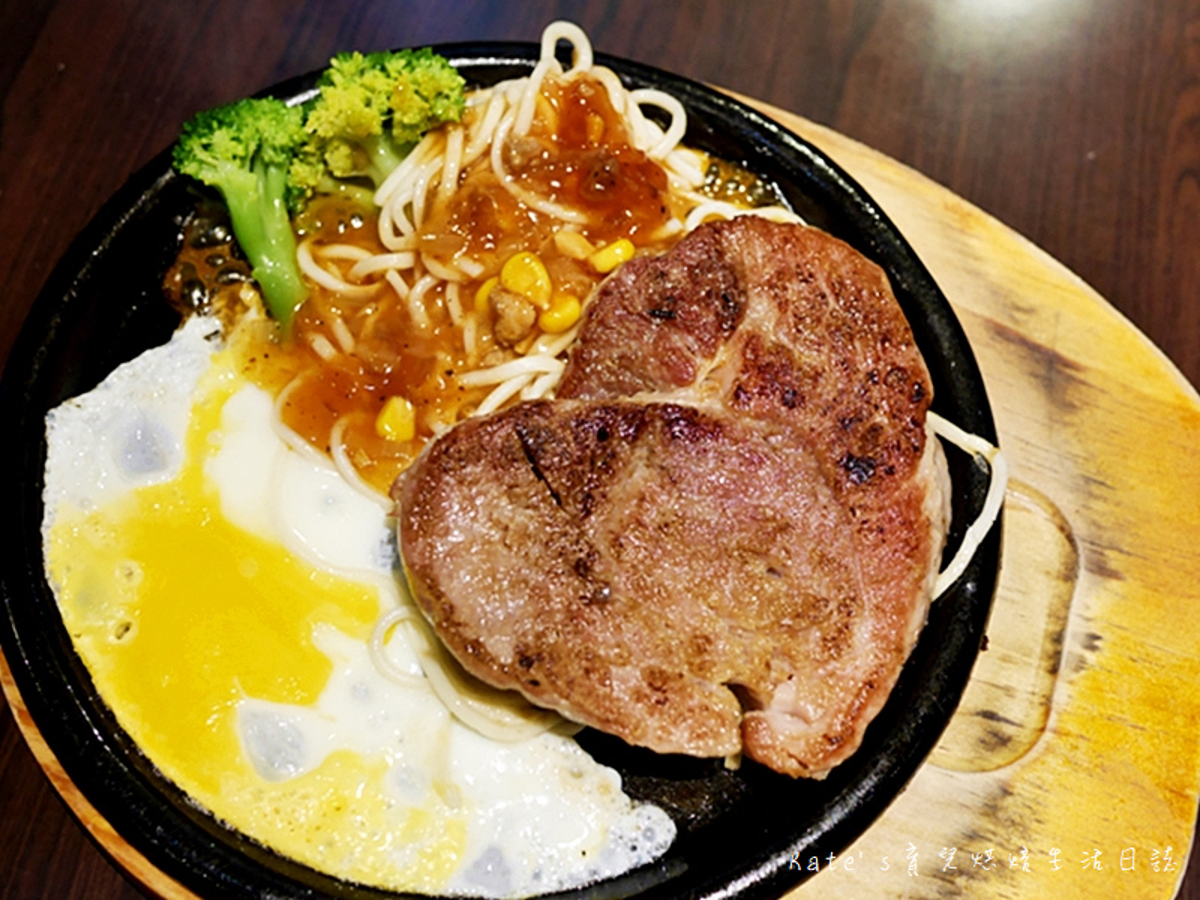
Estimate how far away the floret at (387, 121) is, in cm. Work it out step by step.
Opposite edges: (303, 107), (464, 107)
Physical span ≈ 4.0 cm
Span in the image = 464 − 303 = 161 px
Focal length ≈ 1390 px
Distance from the camera = focal length × physical span ÷ span in the image = 1390 × 4.0 ÷ 161 = 34.5 cm
